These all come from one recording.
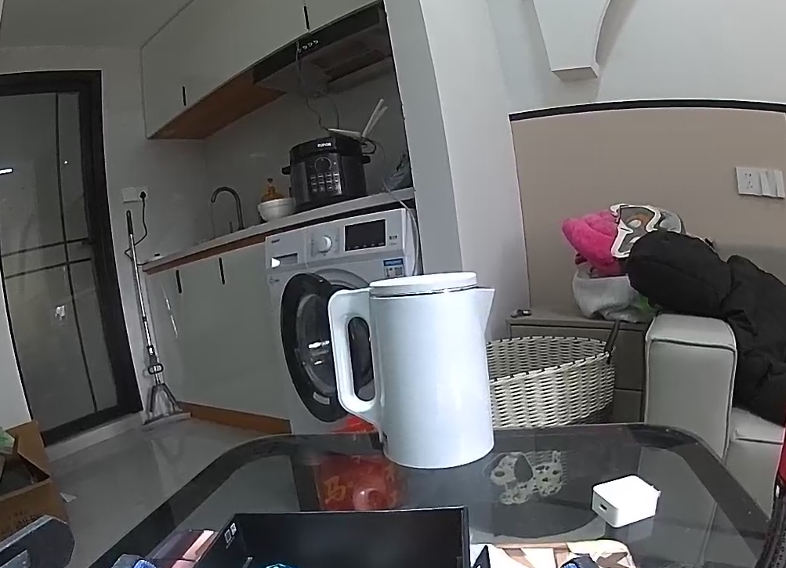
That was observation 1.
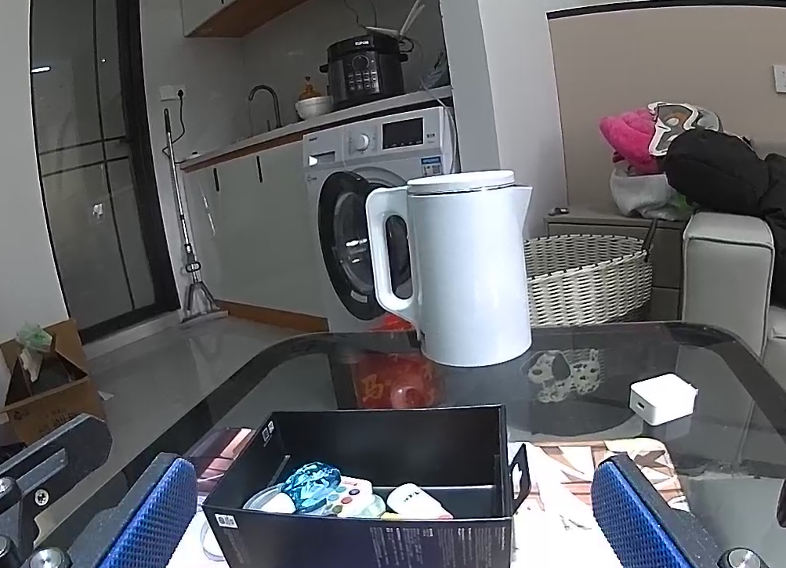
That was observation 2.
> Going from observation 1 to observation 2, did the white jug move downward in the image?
no
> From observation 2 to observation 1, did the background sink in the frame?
yes
